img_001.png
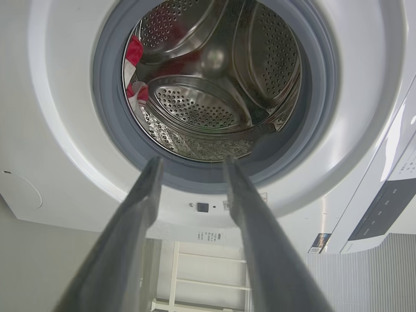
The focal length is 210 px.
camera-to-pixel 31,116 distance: 31.8 cm
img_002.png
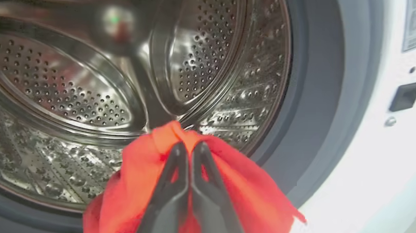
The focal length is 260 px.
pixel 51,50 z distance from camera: 45.6 cm
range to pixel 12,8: 40.7 cm
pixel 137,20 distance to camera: 47.8 cm
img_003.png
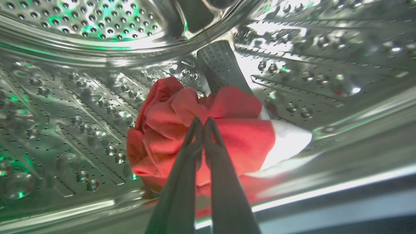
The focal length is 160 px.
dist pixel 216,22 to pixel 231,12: 3.0 cm
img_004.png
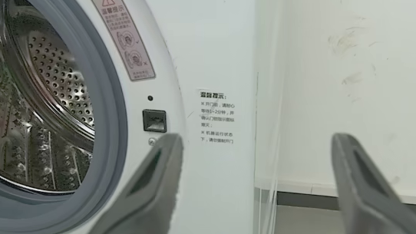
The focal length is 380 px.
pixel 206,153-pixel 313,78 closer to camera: Pixel 206,153
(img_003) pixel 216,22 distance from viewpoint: 29.6 cm
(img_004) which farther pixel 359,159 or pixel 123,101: Pixel 123,101
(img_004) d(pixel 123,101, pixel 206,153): 9.5 cm
